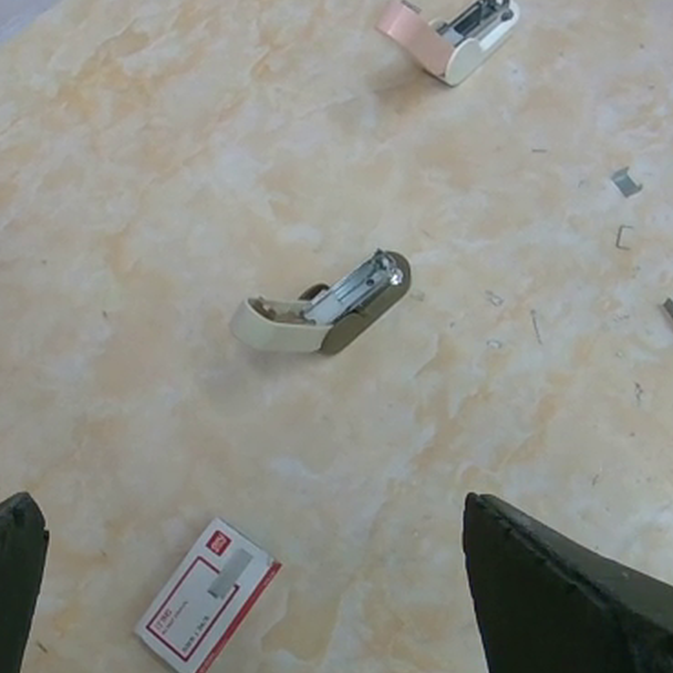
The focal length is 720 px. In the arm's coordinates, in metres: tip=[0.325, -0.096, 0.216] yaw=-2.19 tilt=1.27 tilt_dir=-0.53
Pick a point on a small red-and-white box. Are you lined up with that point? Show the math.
Small red-and-white box: at (223, 577)
Where the gripper would land if lowered vertically: (381, 619)
Offset right in the image ~ -0.071 m
Offset up in the image ~ 0.020 m
Image right, in the arm's axes = (cos(yaw), sin(yaw)) = (cos(-2.19), sin(-2.19)) = (-0.580, -0.814)
Image up, in the arm's axes = (-sin(yaw), cos(yaw)) = (0.814, -0.580)
Move = offset right * image right + offset up * image up = -0.071 * (-0.580, -0.814) + 0.020 * (0.814, -0.580) = (0.057, 0.046) m
New position = tip + move = (0.325, -0.096) + (0.057, 0.046) = (0.382, -0.050) m
Length of the move = sqrt(0.057**2 + 0.046**2) = 0.073 m
Lined up (within 0.02 m)? 0.073 >= 0.02, so no
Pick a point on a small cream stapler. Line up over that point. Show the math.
Small cream stapler: at (453, 48)
Where the gripper would land if lowered vertically: (381, 619)
Offset right in the image ~ 0.063 m
Offset up in the image ~ 0.292 m
Image right, in the arm's axes = (cos(yaw), sin(yaw)) = (cos(-2.19), sin(-2.19)) = (-0.580, -0.814)
Image up, in the arm's axes = (-sin(yaw), cos(yaw)) = (0.814, -0.580)
Move = offset right * image right + offset up * image up = 0.063 * (-0.580, -0.814) + 0.292 * (0.814, -0.580) = (0.201, -0.221) m
New position = tip + move = (0.325, -0.096) + (0.201, -0.221) = (0.526, -0.317) m
Length of the move = sqrt(0.201**2 + (-0.221)**2) = 0.299 m
Lined up before moving (within 0.02 m)? 0.299 >= 0.02, so no
